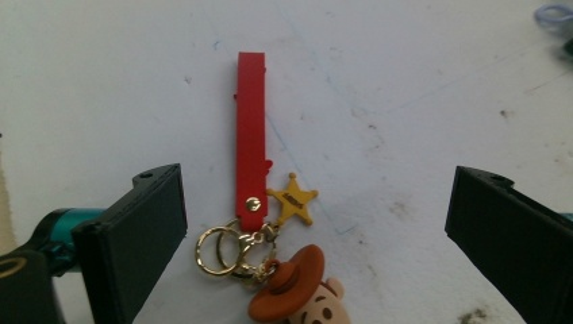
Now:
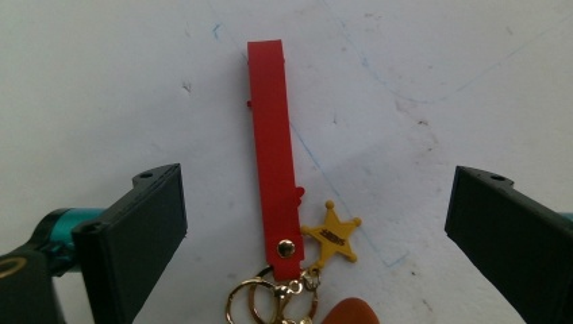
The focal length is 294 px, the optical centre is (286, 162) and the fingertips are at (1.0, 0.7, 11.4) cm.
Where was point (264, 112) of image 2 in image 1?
[246, 104]
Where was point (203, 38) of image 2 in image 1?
[205, 49]
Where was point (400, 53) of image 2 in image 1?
[356, 76]
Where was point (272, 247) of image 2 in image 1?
[241, 202]
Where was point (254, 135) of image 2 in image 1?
[236, 116]
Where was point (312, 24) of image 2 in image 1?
[290, 50]
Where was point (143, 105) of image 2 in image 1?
[151, 89]
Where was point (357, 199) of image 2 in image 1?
[316, 177]
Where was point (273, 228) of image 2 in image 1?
[244, 188]
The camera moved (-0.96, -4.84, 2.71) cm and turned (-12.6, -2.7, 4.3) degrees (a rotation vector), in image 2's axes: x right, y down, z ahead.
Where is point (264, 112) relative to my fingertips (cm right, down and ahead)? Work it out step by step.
Same point in image 1: (246, 104)
Lens distortion: small
With the camera's turn undone = (246, 104) rotated by (12.6, 2.7, -4.3) degrees = (251, 36)
Shift in y = 36 - 112 = -76 px
Pixels from centre = 36 - 162 = -126 px
Depth = (focal length * move down - pixels from centre * move ahead) / shift = (294 * (-4.84) - (-126) * 2.71) / (-76) = (-1422.96 - (-341.46)) / (-76) = -1081.5 / (-76) = 14.2 cm
Right of the camera = (x - centre x) * depth / focal length = (264 - 286) * 14.2 / 294 = -1.1 cm
Down from the camera = (y - centre y) * depth / focal length = (112 - 162) * 14.2 / 294 = -2.4 cm
Offset = (right, down, depth) - fingertips = (-1.1, -2.4, 14.2) - (1.0, 0.7, 11.4) = (-2.1, -3.1, 2.8) cm
Would closing now pinch that exact spot? no
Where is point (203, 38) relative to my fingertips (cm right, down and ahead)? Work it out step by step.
Same point in image 1: (205, 49)
Lens distortion: small
With the camera's turn undone = (205, 49) rotated by (12.6, 2.7, -4.3) degrees = (200, -24)
Shift in y = -24 - 38 = -62 px
Pixels from centre = -24 - 162 = -186 px
Depth = (focal length * move down - pixels from centre * move ahead) / shift = (294 * (-4.84) - (-186) * 2.71) / (-62) = (-1422.96 - (-504.06)) / (-62) = -918.9 / (-62) = 14.8 cm
Right of the camera = (x - centre x) * depth / focal length = (203 - 286) * 14.8 / 294 = -4.2 cm
Down from the camera = (y - centre y) * depth / focal length = (38 - 162) * 14.8 / 294 = -6.2 cm
Offset = (right, down, depth) - fingertips = (-4.2, -6.2, 14.8) - (1.0, 0.7, 11.4) = (-5.2, -6.9, 3.4) cm
Would closing now pinch that exact spot? no
